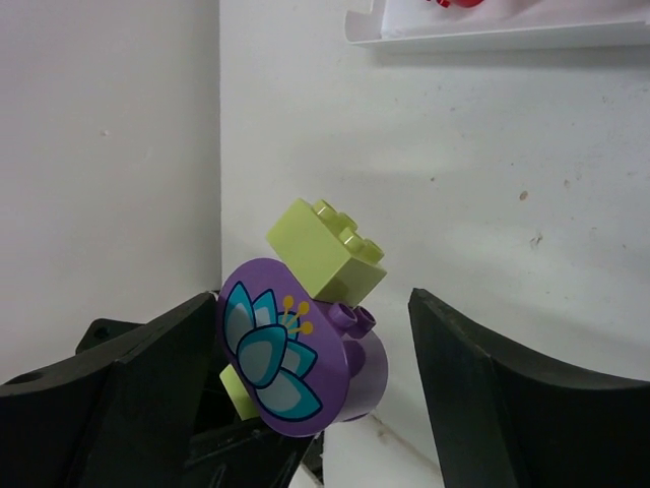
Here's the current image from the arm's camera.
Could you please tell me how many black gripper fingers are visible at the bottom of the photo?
Two
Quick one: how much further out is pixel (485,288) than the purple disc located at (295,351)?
13.0 cm.
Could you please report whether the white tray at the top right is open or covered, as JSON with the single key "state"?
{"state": "open"}
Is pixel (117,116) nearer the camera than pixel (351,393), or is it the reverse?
Pixel (351,393).
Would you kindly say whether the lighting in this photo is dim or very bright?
Fairly dim
